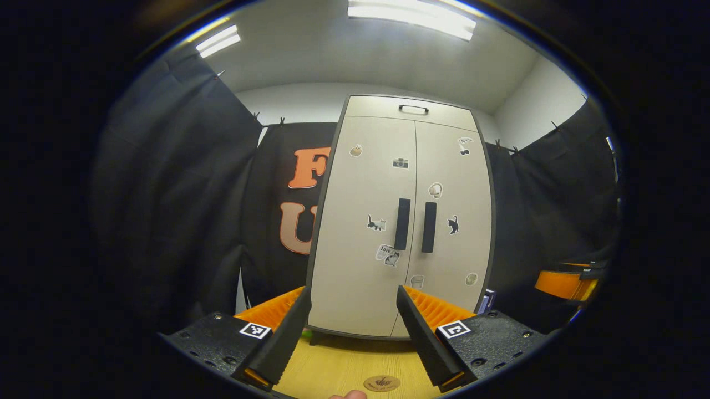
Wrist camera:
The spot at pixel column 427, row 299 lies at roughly 108 mm from the camera.
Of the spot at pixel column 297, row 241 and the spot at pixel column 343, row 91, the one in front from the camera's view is the spot at pixel column 297, row 241.
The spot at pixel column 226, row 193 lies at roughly 788 mm from the camera.
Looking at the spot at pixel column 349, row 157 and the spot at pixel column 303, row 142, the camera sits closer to the spot at pixel column 349, row 157.
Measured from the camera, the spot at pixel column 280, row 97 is 1463 mm away.
